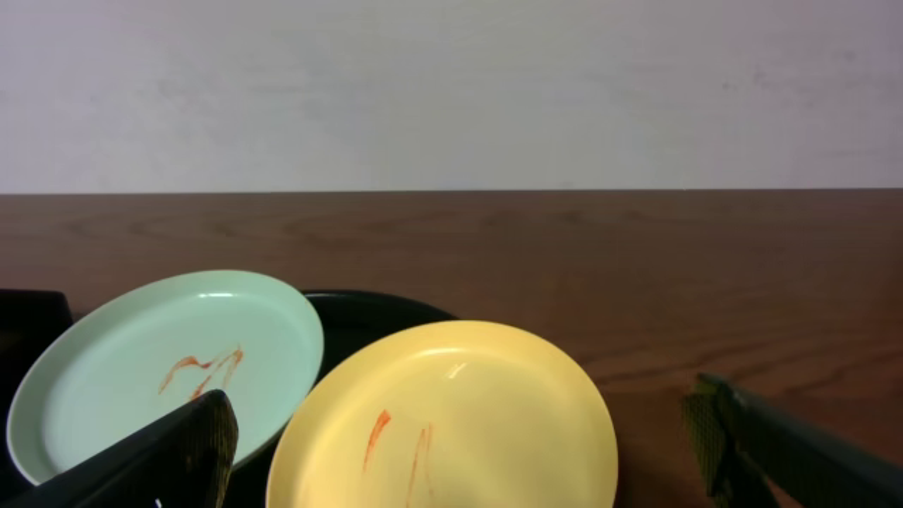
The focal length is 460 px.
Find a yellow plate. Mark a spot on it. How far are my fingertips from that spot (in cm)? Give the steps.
Where the fingertips would meet: pixel (446, 420), depth ~ 9.5 cm
Yellow plate: pixel (456, 418), depth ~ 27.4 cm
Forward = object depth - fingertip depth = 27.4 - 9.5 = 17.9 cm
Right of the fingertips ~ 0.6 cm
Down from the fingertips ~ 6.5 cm
Straight-line distance = sqrt(forward**2 + right**2 + down**2) = sqrt(17.9**2 + 0.6**2 + 6.5**2) = 19.1 cm
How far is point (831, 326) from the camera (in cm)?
36.1
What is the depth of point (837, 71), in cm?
52.1
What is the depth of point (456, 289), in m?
0.419
